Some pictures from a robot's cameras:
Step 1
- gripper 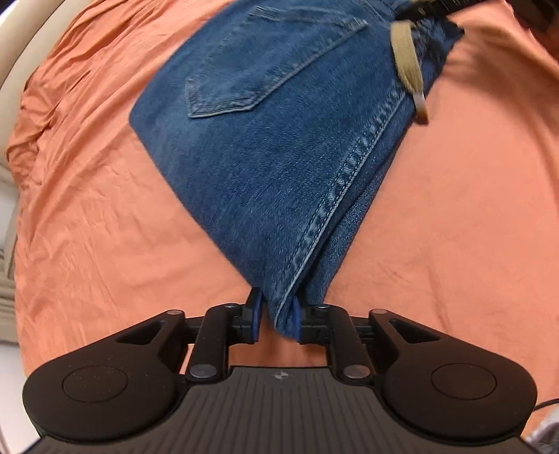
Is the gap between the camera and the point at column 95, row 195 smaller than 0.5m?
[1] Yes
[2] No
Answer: [1]
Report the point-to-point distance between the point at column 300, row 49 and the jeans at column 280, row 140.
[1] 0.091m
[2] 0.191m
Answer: [1]
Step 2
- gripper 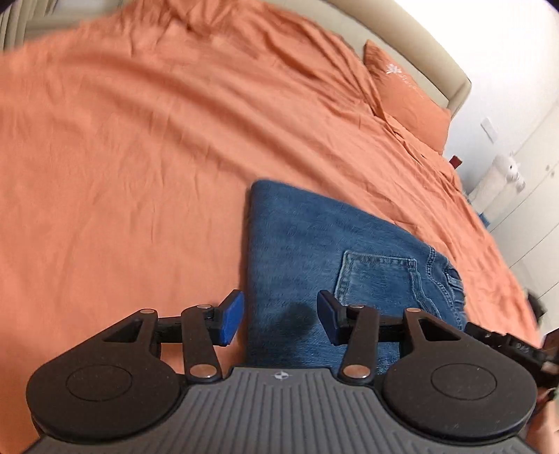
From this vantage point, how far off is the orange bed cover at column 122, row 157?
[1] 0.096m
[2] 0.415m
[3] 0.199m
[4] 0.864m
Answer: [3]
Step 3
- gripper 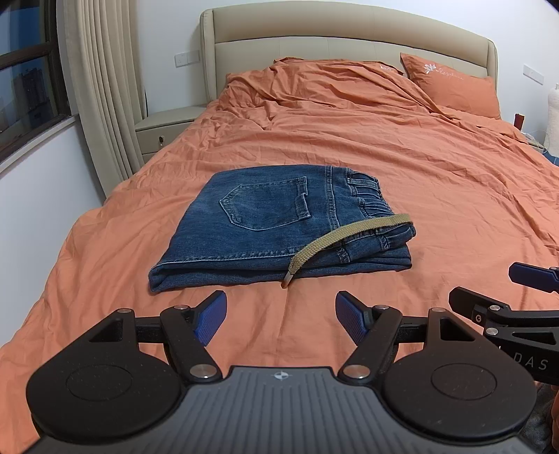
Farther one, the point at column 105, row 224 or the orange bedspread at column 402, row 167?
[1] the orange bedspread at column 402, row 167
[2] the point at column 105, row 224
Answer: [1]
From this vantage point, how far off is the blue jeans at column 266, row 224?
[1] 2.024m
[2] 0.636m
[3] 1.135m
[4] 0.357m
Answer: [4]
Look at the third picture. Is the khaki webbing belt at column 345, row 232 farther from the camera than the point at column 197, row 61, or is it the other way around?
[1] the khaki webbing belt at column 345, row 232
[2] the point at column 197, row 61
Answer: [2]
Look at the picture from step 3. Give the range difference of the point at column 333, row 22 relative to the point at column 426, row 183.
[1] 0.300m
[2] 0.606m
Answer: [2]
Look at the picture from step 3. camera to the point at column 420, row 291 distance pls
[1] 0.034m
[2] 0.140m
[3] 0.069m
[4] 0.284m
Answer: [4]
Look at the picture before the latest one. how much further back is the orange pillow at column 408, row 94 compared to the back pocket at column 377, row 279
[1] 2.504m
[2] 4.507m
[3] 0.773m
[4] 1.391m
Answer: [3]
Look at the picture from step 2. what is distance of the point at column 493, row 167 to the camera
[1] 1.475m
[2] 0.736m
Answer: [1]
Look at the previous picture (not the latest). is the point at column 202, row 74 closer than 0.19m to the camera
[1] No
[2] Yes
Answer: [1]
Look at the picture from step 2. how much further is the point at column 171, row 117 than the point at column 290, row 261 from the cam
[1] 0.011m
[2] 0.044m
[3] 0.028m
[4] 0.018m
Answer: [2]
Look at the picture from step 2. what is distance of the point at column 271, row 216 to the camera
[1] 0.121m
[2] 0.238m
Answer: [2]
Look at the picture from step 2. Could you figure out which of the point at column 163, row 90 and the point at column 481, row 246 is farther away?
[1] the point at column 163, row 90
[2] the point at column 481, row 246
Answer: [2]
